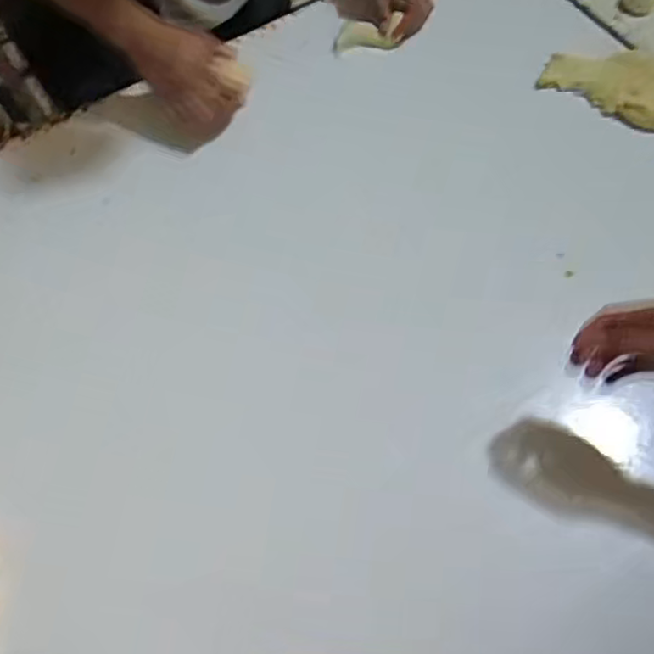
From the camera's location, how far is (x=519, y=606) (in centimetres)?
62.5

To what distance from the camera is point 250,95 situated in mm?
853

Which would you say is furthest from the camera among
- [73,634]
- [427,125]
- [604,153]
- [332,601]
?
[427,125]

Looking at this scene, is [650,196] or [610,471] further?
[650,196]

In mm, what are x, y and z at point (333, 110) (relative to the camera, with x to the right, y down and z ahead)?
(10, -299, 897)

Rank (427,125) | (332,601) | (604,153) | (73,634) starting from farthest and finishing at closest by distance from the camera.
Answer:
(427,125) → (604,153) → (332,601) → (73,634)

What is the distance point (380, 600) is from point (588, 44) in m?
0.74

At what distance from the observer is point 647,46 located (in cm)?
85.0

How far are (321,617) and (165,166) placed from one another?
572 mm

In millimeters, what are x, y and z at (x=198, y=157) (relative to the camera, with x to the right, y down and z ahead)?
(-168, -221, 852)

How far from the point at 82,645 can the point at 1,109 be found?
4.427 feet

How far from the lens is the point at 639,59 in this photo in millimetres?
811

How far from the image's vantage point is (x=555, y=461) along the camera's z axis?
2.026ft

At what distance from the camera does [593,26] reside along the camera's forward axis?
85.6 centimetres

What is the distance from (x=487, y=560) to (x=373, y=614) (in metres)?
0.13

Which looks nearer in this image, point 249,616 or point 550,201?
point 249,616

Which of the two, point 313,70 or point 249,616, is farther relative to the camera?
point 313,70

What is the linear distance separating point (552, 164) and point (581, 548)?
1.598 feet

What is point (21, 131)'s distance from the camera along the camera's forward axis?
160.8 cm

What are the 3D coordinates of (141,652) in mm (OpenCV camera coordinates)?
(-164, 288, 577)

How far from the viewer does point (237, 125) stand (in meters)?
0.84

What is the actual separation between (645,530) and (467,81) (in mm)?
618

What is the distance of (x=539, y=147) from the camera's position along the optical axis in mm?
853
